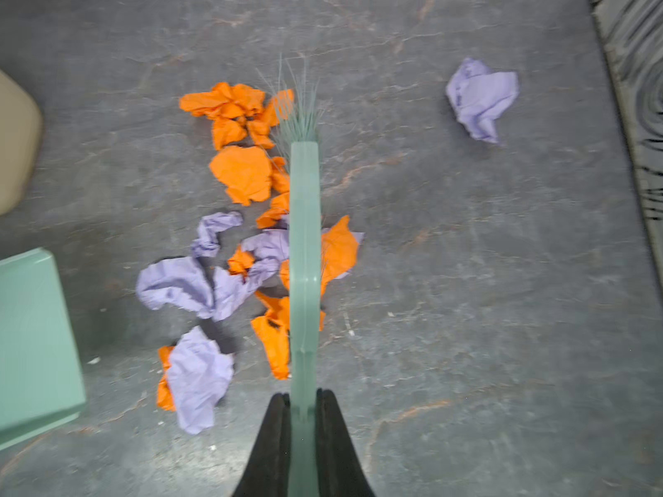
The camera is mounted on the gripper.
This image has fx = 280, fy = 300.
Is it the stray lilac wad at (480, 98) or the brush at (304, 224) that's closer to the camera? brush
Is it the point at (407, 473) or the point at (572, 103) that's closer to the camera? point at (407, 473)
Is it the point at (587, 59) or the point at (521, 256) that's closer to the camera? point at (521, 256)
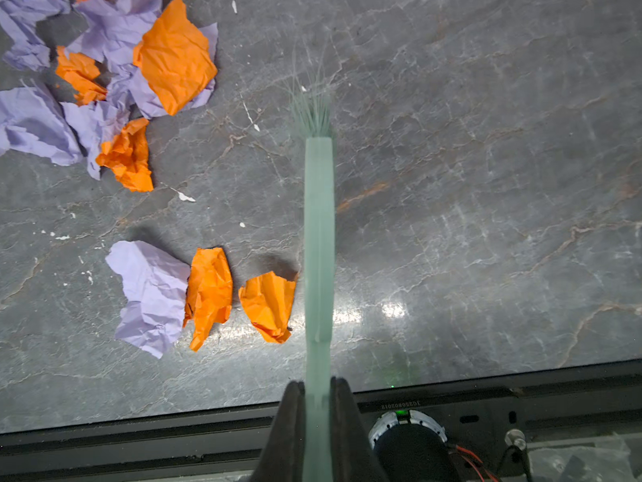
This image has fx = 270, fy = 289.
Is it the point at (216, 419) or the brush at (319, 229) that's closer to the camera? brush at (319, 229)
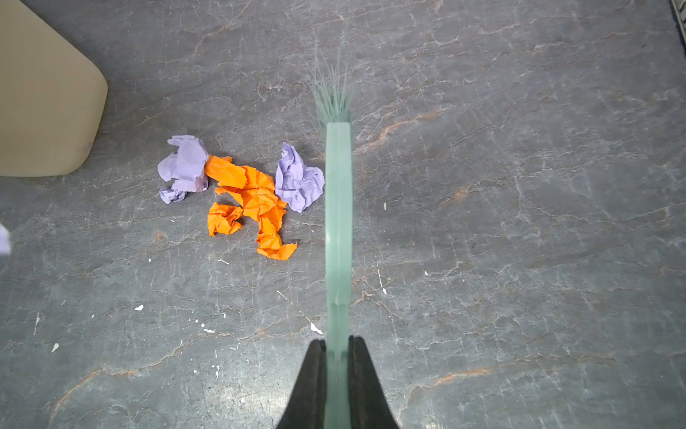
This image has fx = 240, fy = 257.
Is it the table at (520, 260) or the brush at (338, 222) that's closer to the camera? brush
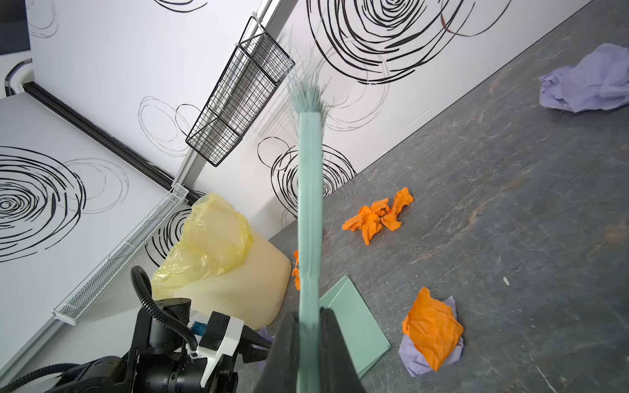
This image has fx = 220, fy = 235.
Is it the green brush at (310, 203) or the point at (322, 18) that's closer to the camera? green brush at (310, 203)
